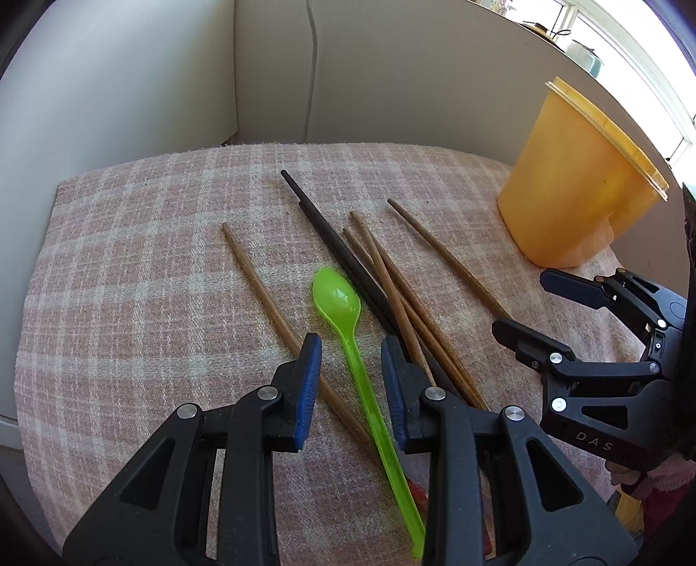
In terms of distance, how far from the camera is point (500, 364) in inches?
5.66

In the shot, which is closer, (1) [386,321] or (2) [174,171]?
(1) [386,321]

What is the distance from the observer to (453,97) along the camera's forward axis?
0.914ft

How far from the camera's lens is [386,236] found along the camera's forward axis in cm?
17.8

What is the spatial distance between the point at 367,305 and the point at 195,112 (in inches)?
15.46

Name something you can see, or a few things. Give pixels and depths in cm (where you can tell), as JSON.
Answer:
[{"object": "lone brown chopstick", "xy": [261, 286], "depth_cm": 14.3}, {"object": "dark chopsticks", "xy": [335, 244], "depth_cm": 16.1}, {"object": "yellow container", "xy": [574, 192]}, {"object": "green spoon", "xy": [348, 325], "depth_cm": 13.6}, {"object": "checked cloth", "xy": [130, 244], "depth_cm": 13.9}]

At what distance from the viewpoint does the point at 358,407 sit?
121 millimetres

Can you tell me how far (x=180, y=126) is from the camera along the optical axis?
0.953ft

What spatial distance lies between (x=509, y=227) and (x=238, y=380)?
0.23 m

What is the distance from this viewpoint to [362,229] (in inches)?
6.80

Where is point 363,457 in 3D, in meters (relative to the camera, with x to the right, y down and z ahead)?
(0.007, 0.088, 0.108)

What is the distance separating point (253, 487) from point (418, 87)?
15.68 inches

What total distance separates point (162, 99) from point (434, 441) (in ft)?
1.38

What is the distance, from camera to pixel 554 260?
181 millimetres

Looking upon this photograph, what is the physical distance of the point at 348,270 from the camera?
156 mm

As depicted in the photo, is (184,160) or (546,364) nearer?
(546,364)

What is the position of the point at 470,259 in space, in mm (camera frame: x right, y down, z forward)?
(88, -12, 182)
